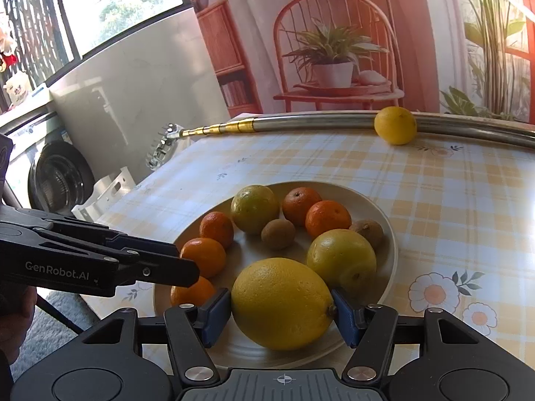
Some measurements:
Looking at the picture, what's the actual width of the lemon located at 280,301?
1: 0.299 metres
2: 0.046 metres
3: 0.086 metres
4: 0.160 metres
2
Please tell me the depth of the lemon located at 280,301 as seen from the camera.
1: 0.118 metres
2: 0.073 metres
1
